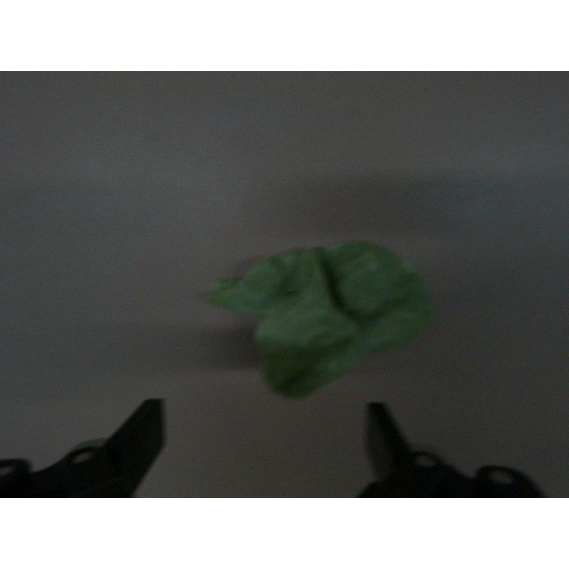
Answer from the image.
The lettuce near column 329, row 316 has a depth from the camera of 0.190 m.
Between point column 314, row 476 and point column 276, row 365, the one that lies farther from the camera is point column 314, row 476.
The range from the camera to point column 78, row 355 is 0.234 m.
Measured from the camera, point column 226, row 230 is 0.210 m away.
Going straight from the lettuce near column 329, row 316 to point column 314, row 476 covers 0.140 m.
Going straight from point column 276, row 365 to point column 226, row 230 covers 0.086 m.
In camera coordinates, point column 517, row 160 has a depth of 0.195 m.
